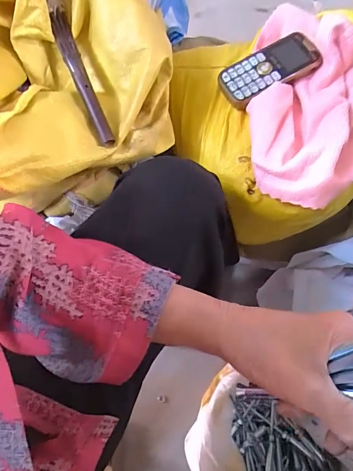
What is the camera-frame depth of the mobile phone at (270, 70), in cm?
44.4
